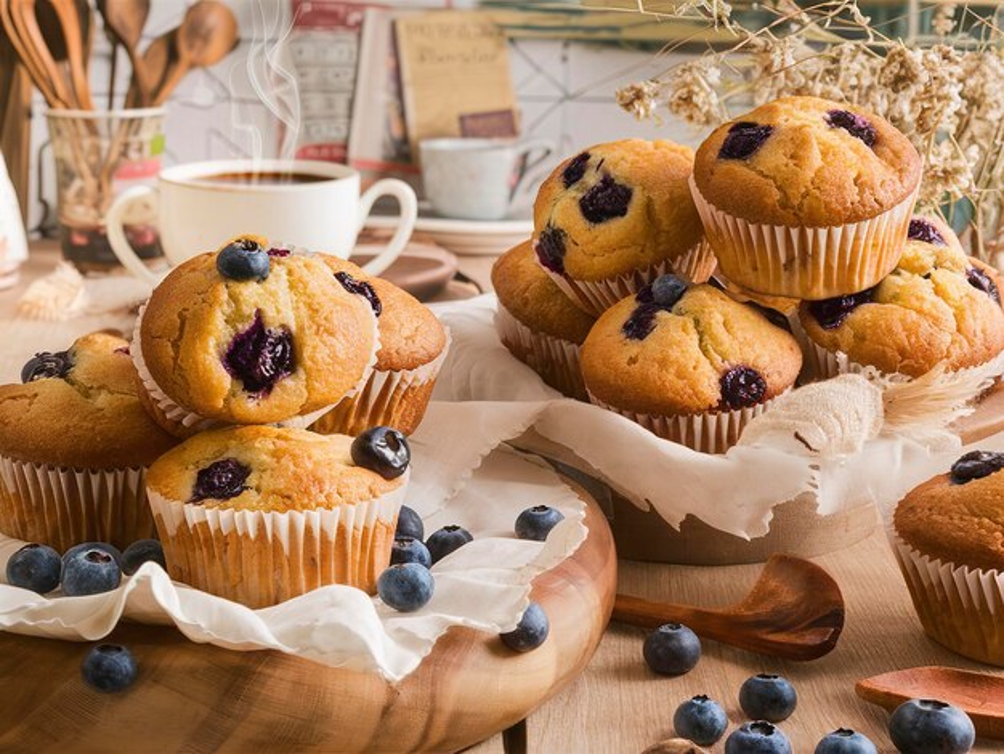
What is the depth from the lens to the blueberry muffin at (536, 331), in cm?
56.7
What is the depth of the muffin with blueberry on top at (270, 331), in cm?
44.0
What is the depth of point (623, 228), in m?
0.534
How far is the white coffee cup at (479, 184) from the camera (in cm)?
92.5
